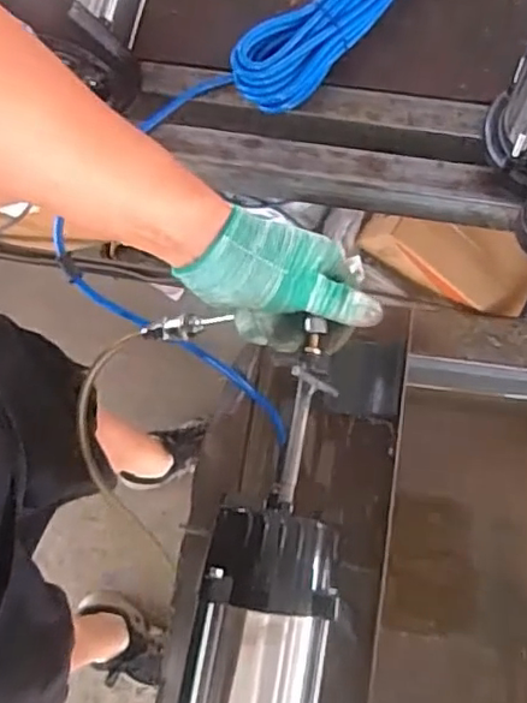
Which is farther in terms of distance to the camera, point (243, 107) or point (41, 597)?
point (41, 597)

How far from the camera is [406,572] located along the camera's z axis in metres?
0.69

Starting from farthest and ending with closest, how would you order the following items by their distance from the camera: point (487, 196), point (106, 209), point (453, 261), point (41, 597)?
1. point (453, 261)
2. point (41, 597)
3. point (487, 196)
4. point (106, 209)

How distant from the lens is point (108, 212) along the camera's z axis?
0.44 meters

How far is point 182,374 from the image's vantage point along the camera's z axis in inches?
53.32

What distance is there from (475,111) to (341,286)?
9.84 inches

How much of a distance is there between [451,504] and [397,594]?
10.5 centimetres

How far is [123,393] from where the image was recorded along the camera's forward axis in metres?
1.41

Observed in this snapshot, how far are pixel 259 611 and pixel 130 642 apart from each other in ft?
2.75

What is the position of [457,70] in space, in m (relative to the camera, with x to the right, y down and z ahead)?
(0.181, -0.262, 0.600)

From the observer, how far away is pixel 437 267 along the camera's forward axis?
118.1cm

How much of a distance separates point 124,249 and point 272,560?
102.3cm

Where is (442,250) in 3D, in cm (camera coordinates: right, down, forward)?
(31.9, -18.1, 116.8)

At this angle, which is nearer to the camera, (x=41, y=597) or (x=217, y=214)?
(x=217, y=214)

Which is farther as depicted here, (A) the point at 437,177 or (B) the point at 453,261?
(B) the point at 453,261

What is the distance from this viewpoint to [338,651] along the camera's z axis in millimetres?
505

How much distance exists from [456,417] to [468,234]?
1.831 feet

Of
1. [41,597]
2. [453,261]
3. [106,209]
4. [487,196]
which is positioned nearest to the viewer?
[106,209]

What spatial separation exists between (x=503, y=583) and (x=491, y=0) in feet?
1.90

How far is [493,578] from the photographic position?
68.2 centimetres

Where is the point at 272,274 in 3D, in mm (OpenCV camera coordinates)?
(7, -52, 453)

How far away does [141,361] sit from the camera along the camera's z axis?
1.37m

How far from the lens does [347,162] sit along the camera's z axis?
593 mm
